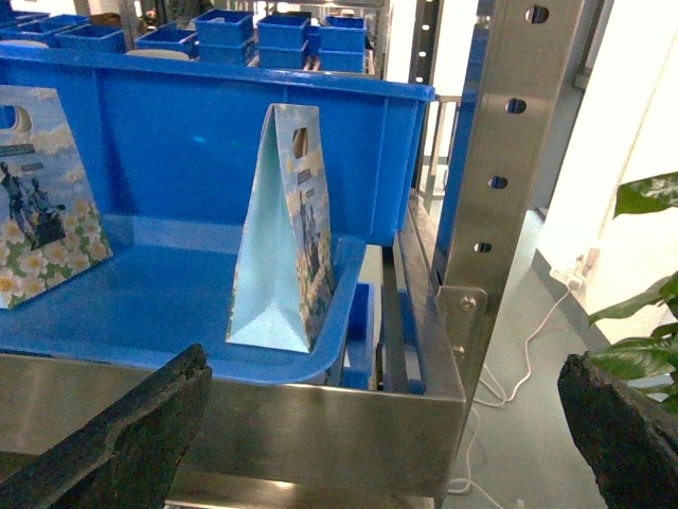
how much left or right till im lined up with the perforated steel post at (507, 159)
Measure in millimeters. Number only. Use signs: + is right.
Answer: 93
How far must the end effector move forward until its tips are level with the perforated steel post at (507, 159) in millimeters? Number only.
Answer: 203
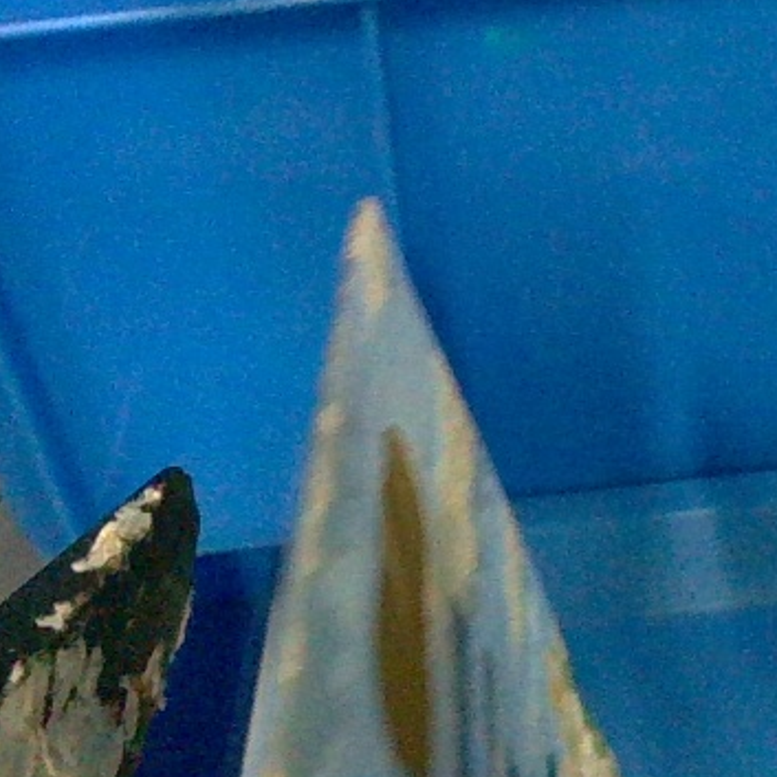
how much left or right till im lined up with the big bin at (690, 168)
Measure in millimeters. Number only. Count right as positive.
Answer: 39
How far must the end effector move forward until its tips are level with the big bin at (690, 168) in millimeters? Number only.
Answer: 118
